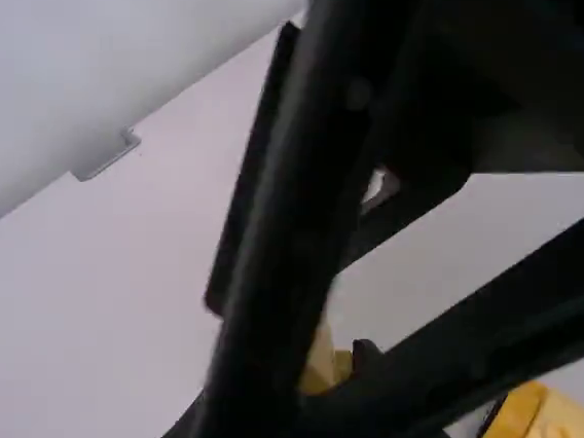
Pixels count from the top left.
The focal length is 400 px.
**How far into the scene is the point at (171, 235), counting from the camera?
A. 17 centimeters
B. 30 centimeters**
B

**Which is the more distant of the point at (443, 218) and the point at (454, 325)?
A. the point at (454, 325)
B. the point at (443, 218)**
B

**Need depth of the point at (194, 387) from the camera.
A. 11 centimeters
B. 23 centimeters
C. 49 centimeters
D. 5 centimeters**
B

